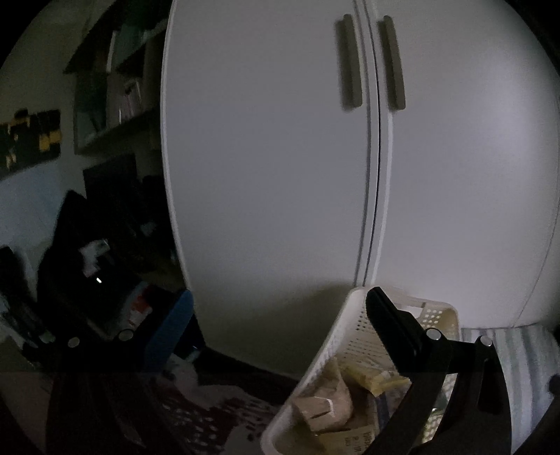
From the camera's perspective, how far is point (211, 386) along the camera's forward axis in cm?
57.1

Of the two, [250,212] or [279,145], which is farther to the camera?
[250,212]

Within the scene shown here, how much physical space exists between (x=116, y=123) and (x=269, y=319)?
1.13 metres

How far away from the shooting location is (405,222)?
0.978 feet

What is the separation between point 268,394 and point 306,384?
527mm

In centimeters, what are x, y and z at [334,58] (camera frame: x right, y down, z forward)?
(8.3, -25.9, 24.2)

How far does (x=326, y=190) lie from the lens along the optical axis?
0.33 metres

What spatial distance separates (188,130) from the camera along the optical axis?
1.252ft

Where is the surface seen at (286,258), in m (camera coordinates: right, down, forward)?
(0.012, 0.053, 0.404)

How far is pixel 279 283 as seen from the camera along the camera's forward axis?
0.43 meters

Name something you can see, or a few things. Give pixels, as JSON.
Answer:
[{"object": "patterned rug", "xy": [209, 420]}]

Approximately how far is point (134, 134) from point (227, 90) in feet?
2.99

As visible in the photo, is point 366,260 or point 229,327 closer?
point 366,260

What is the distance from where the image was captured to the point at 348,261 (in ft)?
1.18

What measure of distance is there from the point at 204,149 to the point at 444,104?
42.8cm

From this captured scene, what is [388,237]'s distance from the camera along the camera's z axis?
1.044 feet

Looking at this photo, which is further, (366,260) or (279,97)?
(366,260)

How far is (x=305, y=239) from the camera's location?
0.38m
